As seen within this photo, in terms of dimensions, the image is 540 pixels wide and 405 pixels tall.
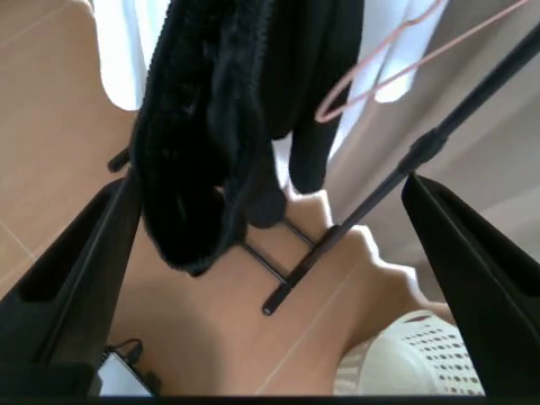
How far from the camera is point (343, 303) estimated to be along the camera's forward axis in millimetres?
1261

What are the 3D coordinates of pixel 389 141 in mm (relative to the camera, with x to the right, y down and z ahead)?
(275, -141, 863)

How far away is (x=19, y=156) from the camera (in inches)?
50.75

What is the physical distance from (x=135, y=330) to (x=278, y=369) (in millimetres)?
469

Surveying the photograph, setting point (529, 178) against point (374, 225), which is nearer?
point (529, 178)

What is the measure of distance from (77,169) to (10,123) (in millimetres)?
337

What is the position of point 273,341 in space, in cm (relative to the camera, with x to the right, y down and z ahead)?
(1.2, 44.9, 118.2)

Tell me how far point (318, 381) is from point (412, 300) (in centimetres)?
43.2

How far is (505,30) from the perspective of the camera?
0.536m

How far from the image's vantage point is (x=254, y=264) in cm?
126.7

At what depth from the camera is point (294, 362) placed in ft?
3.824

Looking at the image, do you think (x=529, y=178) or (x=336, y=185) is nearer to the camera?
(x=529, y=178)

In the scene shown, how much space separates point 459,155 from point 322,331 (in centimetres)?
70.5

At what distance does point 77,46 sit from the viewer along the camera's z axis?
1.513 metres

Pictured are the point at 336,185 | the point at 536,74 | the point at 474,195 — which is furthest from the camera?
the point at 336,185

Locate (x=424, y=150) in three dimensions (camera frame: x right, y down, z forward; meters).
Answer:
(0.211, -0.071, 0.516)

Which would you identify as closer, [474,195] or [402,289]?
[474,195]

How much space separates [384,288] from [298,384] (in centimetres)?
43.7

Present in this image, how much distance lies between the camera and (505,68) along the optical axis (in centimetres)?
37.2

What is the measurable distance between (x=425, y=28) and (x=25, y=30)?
1670 mm

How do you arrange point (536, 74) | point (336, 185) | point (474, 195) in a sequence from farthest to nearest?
point (336, 185) → point (474, 195) → point (536, 74)

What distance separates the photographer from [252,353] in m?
1.158

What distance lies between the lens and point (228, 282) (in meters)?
1.231
